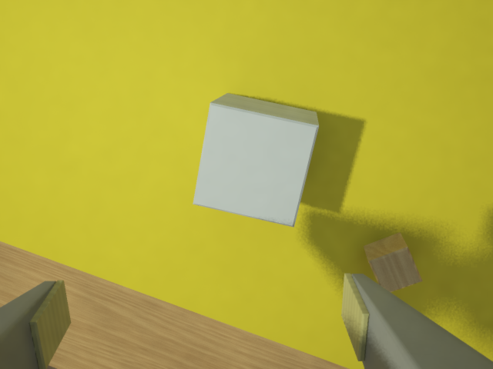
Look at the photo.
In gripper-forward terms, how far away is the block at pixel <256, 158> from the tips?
about 0.097 metres
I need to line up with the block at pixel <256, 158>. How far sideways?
right 0.020 metres
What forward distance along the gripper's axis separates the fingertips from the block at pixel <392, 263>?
about 0.111 metres
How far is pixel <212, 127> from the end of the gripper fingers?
about 0.106 metres
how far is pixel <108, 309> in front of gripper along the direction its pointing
about 0.161 metres
